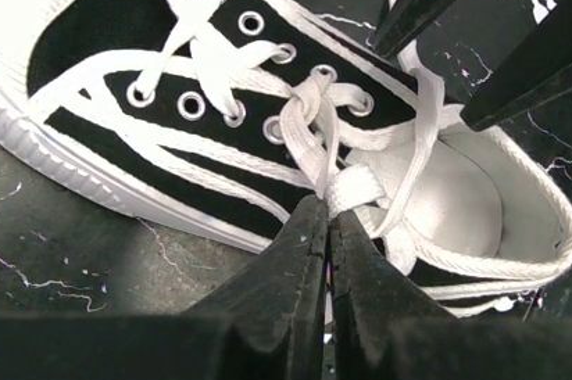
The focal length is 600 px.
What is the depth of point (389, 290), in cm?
8.8
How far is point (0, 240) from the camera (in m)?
0.201
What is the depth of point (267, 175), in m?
0.187
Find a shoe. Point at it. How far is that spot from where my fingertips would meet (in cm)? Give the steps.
Where the fingertips would meet: pixel (326, 212), depth ~ 14.9 cm
Shoe: pixel (153, 78), depth ~ 18.3 cm
Forward = object depth - fingertip depth = 18.3 - 14.9 = 3.4 cm
Right of the fingertips ~ -5.3 cm
Down from the fingertips ~ -3.7 cm
Straight-line distance = sqrt(forward**2 + right**2 + down**2) = sqrt(3.4**2 + (-5.3)**2 + (-3.7)**2) = 7.3 cm
